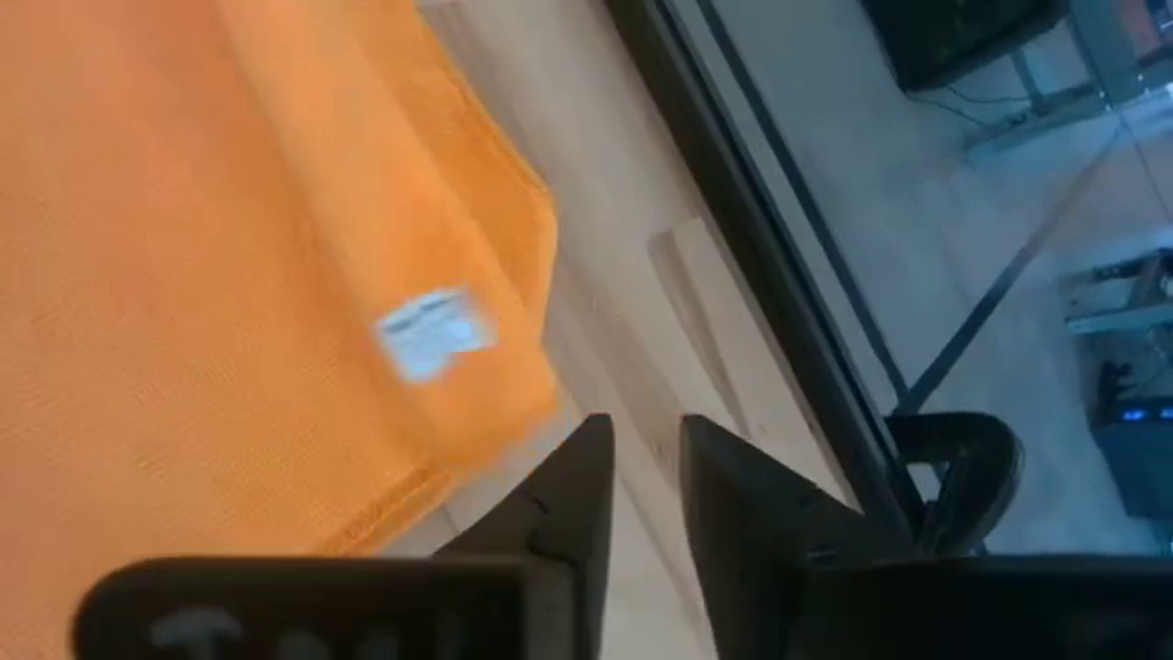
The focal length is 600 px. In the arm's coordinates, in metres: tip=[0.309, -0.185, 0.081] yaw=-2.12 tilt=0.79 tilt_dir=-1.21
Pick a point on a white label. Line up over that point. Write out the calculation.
White label: at (435, 334)
Where the gripper would land: (481, 448)
Gap right in the image ≈ -0.017 m
Gap up in the image ≈ 0.030 m
Image right, in the arm's axes = (cos(yaw), sin(yaw)) = (cos(-2.12), sin(-2.12)) = (-0.522, -0.853)
Image up, in the arm's axes = (-sin(yaw), cos(yaw)) = (0.853, -0.522)
Move = gap right × image right + gap up × image up = -0.017 × (-0.522, -0.853) + 0.030 × (0.853, -0.522) = (0.034, -0.001) m
Target = tip + move = (0.309, -0.185) + (0.034, -0.001) = (0.343, -0.186) m
Distance to move = √(0.034² + (-0.001)²) = 0.034 m
Lined up to begin with (within 0.02 m)? 0.034 ≥ 0.02, so no
